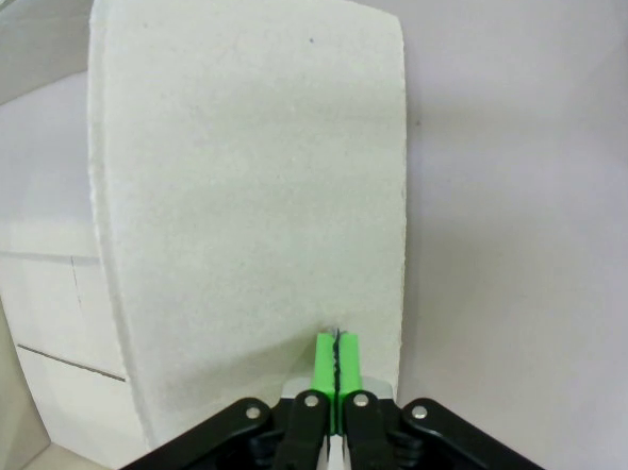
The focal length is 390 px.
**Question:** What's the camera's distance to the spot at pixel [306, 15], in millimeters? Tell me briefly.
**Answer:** Around 126 millimeters.

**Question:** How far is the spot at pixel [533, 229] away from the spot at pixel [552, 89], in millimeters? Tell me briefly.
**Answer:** 73 millimeters or so.

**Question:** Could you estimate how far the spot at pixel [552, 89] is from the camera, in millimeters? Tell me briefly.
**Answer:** Looks like 155 millimeters.

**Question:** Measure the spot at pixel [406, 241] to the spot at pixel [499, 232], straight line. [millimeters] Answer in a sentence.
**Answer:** They're about 49 millimeters apart.

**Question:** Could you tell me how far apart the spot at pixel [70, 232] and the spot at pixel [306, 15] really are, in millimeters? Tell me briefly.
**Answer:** Straight line: 209 millimeters.

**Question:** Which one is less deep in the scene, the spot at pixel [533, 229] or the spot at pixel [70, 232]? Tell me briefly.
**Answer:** Closer: the spot at pixel [533, 229]

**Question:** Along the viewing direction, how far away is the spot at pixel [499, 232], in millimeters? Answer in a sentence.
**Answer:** Its depth is about 176 millimeters.

